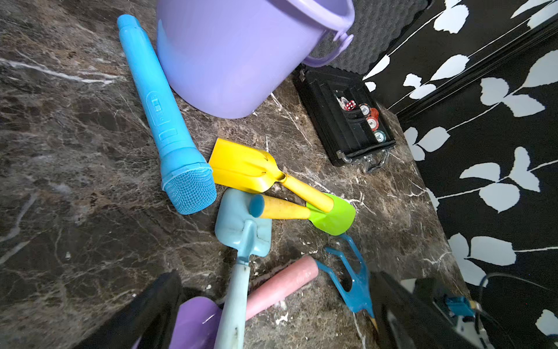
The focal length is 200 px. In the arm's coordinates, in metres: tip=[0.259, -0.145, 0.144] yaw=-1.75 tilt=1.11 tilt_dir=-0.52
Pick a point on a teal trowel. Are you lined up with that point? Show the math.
Teal trowel: at (242, 226)
Spot straight below the gripper: (198, 287)
Gap right in the image ≈ 0.027 m
Gap up in the image ≈ 0.053 m
Image right, in the arm's axes = (cos(yaw), sin(yaw)) = (cos(-1.75), sin(-1.75)) = (-0.178, -0.984)
Image up, in the arm's axes = (-sin(yaw), cos(yaw)) = (0.984, -0.178)
Move = gap right × image right + gap up × image up = 0.027 × (-0.178, -0.984) + 0.053 × (0.984, -0.178) = (0.047, -0.036) m
Target = tip + move = (0.259, -0.145) + (0.047, -0.036) = (0.306, -0.181) m
Distance to move = √(0.047² + (-0.036)²) = 0.059 m
Lined up (within 0.02 m)? 0.059 ≥ 0.02, so no
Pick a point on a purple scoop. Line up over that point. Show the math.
Purple scoop: at (196, 323)
Spot straight below the gripper: (198, 287)
Gap right in the image ≈ 0.002 m
Gap up in the image ≈ -0.026 m
Image right, in the arm's axes = (cos(yaw), sin(yaw)) = (cos(-1.75), sin(-1.75)) = (-0.178, -0.984)
Image up, in the arm's axes = (-sin(yaw), cos(yaw)) = (0.984, -0.178)
Move = gap right × image right + gap up × image up = 0.002 × (-0.178, -0.984) + (-0.026) × (0.984, -0.178) = (-0.026, 0.003) m
Target = tip + move = (0.259, -0.145) + (-0.026, 0.003) = (0.233, -0.142) m
Distance to move = √((-0.026)² + 0.003²) = 0.026 m
Lined up already (within 0.02 m)? 0.026 ≥ 0.02, so no
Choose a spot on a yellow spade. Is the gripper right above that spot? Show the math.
Yellow spade: at (242, 164)
Spot straight below the gripper: (198, 287)
Gap right in the image ≈ 0.024 m
Gap up in the image ≈ 0.127 m
Image right, in the arm's axes = (cos(yaw), sin(yaw)) = (cos(-1.75), sin(-1.75)) = (-0.178, -0.984)
Image up, in the arm's axes = (-sin(yaw), cos(yaw)) = (0.984, -0.178)
Move = gap right × image right + gap up × image up = 0.024 × (-0.178, -0.984) + 0.127 × (0.984, -0.178) = (0.121, -0.046) m
Target = tip + move = (0.259, -0.145) + (0.121, -0.046) = (0.380, -0.191) m
Distance to move = √(0.121² + (-0.046)²) = 0.129 m
Lined up (within 0.02 m)? 0.129 ≥ 0.02, so no
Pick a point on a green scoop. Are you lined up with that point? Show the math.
Green scoop: at (332, 215)
Spot straight below the gripper: (198, 287)
Gap right in the image ≈ 0.190 m
Gap up in the image ≈ 0.097 m
Image right, in the arm's axes = (cos(yaw), sin(yaw)) = (cos(-1.75), sin(-1.75)) = (-0.178, -0.984)
Image up, in the arm's axes = (-sin(yaw), cos(yaw)) = (0.984, -0.178)
Move = gap right × image right + gap up × image up = 0.190 × (-0.178, -0.984) + 0.097 × (0.984, -0.178) = (0.062, -0.204) m
Target = tip + move = (0.259, -0.145) + (0.062, -0.204) = (0.321, -0.349) m
Distance to move = √(0.062² + (-0.204)²) = 0.213 m
Lined up (within 0.02 m)? 0.213 ≥ 0.02, so no
